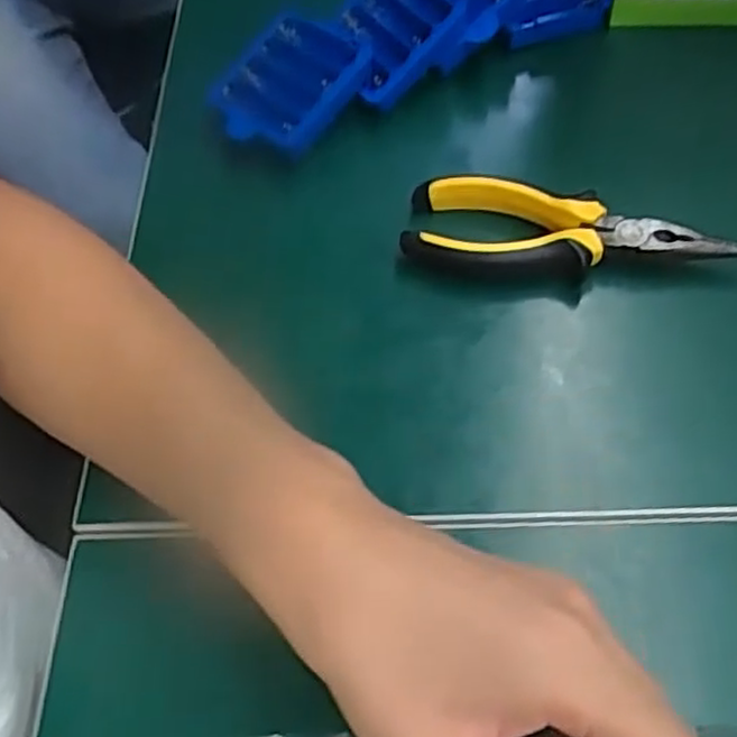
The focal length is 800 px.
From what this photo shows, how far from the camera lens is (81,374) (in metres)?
0.307

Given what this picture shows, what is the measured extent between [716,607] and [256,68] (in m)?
0.340

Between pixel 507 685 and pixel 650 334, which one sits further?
pixel 650 334

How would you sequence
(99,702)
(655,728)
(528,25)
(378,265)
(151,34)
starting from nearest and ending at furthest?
(655,728), (99,702), (378,265), (528,25), (151,34)

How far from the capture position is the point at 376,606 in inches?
8.71

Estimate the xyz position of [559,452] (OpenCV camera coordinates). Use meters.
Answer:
(0.079, 0.035, 0.326)

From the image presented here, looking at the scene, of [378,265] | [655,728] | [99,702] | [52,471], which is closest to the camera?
[655,728]

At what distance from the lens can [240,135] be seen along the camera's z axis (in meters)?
0.412

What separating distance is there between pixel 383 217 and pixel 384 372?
0.085 m

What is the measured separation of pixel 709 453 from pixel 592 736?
16.1cm

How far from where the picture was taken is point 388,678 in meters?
0.216

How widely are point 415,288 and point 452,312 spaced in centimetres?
2.2

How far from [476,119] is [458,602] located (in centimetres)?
31.8

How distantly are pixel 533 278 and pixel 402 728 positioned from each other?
0.218 metres

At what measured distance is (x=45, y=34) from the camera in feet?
2.491

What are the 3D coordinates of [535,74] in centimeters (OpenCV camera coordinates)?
(9.6, -16.8, 45.3)

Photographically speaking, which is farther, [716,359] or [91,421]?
[716,359]

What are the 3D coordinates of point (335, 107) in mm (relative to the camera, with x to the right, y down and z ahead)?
(-16, -135, 414)

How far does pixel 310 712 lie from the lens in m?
0.282

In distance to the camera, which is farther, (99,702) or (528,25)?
(528,25)

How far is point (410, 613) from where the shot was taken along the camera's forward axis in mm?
218

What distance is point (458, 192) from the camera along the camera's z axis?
38.5cm

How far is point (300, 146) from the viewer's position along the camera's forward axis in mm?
409
